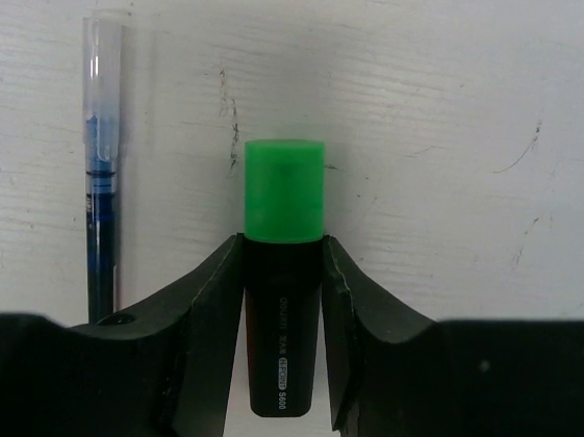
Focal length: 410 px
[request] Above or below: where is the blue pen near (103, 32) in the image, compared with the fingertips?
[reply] The blue pen near (103, 32) appears above the fingertips in the image.
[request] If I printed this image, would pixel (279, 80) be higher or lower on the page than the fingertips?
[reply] Pixel (279, 80) is higher in the image.
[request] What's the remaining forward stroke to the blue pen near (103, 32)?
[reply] 4.5 centimetres ahead.
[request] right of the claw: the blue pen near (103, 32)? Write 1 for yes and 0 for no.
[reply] 0
